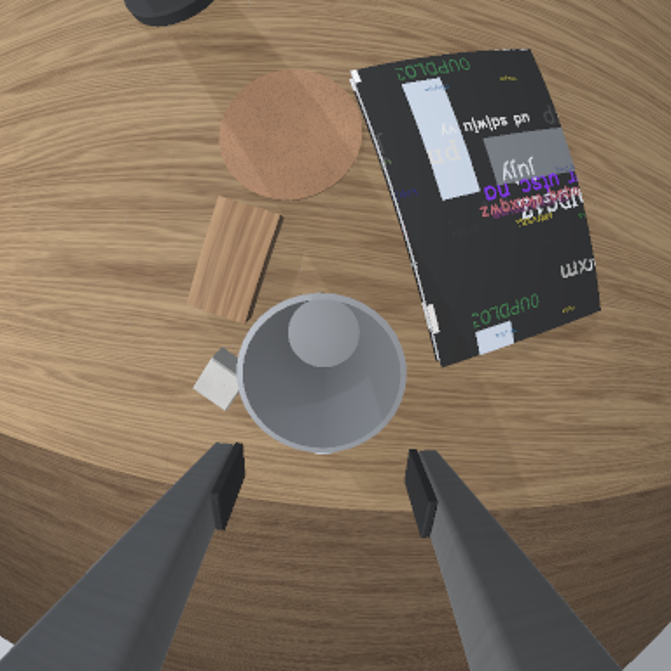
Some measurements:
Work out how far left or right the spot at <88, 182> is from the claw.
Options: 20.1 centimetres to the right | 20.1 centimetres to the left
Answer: 20.1 centimetres to the left
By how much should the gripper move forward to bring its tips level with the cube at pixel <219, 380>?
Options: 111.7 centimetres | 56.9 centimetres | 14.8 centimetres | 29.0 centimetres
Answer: 14.8 centimetres
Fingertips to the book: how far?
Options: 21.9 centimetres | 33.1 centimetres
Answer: 21.9 centimetres
